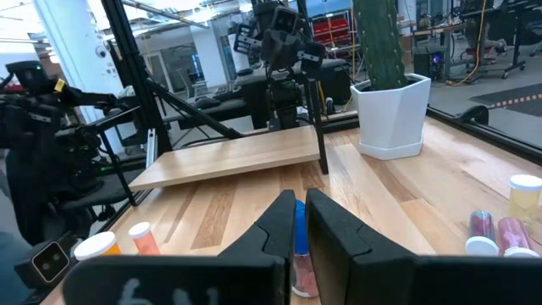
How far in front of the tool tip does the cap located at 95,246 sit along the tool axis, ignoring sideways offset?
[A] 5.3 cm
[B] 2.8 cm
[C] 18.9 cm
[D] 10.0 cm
C
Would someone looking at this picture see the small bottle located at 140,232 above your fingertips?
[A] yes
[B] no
B
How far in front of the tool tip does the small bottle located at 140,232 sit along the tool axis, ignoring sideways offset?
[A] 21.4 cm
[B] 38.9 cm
A
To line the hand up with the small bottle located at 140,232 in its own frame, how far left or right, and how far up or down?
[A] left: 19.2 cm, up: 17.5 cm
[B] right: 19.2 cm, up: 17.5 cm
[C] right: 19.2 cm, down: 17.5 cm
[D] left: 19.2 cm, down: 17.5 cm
D
